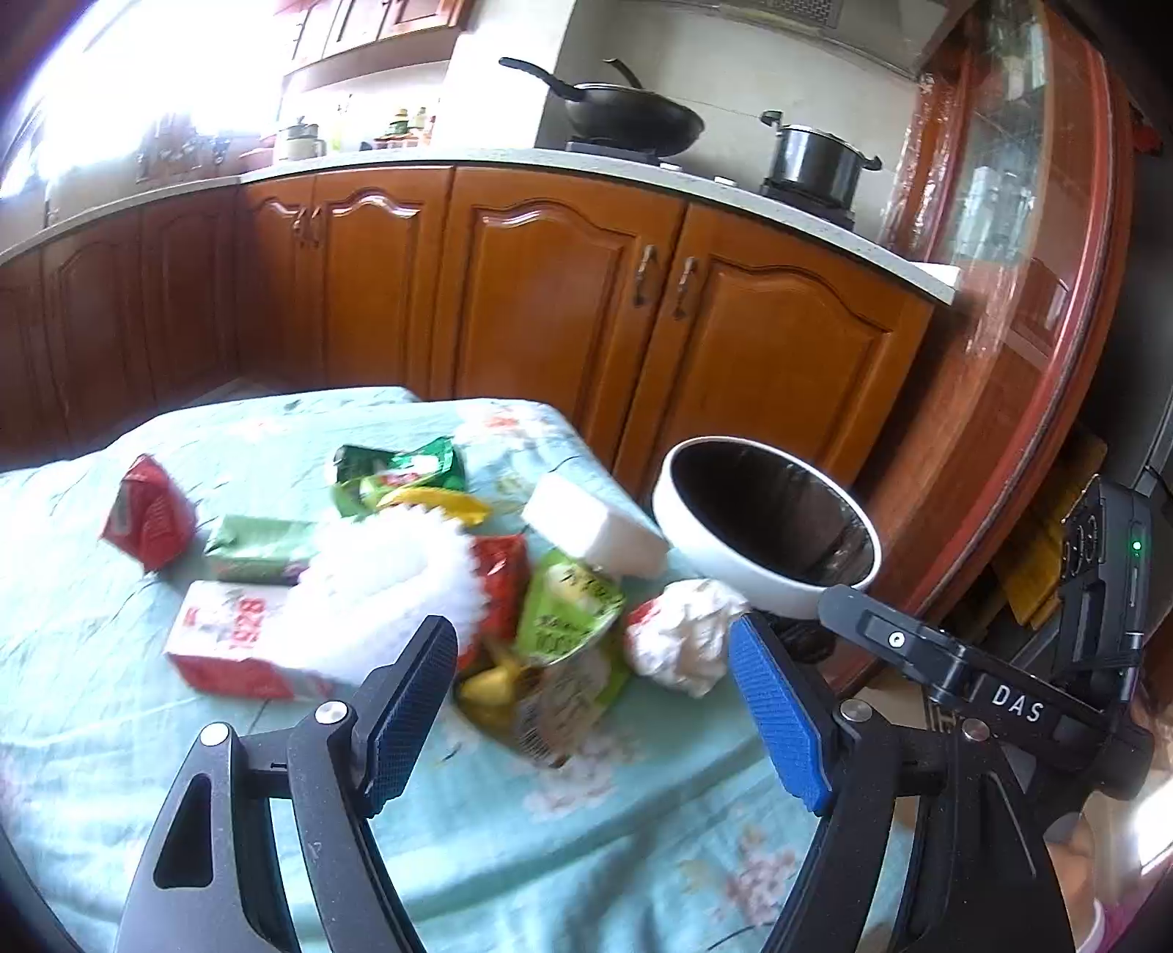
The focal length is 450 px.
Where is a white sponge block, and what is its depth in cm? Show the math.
Pixel: (594, 525)
Opposite edges: (581, 562), (610, 504)
Size in the image = sqrt((610 - 581)^2 + (562 - 504)^2) = 65 px
True size: about 3.0 cm
Distance = focal length * true size / size in the image = 450 * 3.0 / 65 = 20.8 cm
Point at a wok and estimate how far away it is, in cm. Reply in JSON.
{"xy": [630, 118], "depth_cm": 65.8}
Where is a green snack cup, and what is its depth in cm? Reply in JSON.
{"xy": [568, 609], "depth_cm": 20.3}
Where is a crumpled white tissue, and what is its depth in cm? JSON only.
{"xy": [682, 635], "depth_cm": 18.8}
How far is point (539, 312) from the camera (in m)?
0.773
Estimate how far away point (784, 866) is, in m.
0.141
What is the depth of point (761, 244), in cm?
59.2
